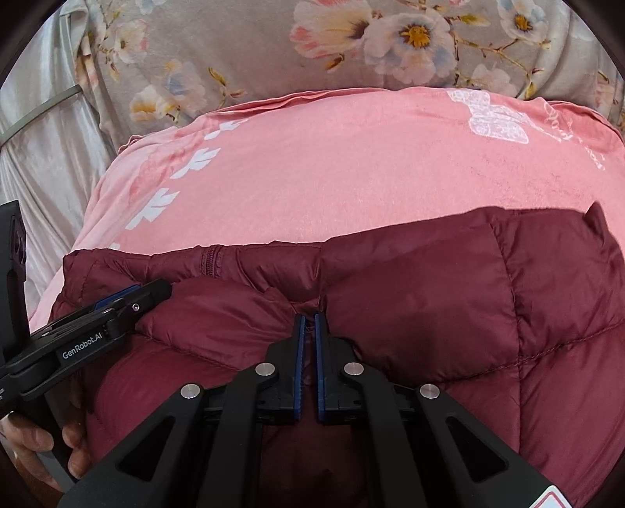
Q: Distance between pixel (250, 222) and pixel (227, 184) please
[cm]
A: 12.0cm
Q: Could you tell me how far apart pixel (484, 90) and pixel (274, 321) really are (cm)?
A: 64.8cm
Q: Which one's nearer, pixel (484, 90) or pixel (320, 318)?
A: pixel (320, 318)
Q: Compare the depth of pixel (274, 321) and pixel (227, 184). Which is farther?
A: pixel (227, 184)
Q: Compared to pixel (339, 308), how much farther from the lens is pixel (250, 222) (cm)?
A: 13.5cm
